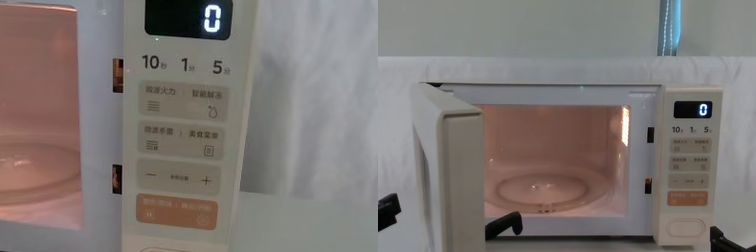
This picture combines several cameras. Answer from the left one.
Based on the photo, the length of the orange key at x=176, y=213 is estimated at 0.058 m.
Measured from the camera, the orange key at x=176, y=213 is 0.271 m away.
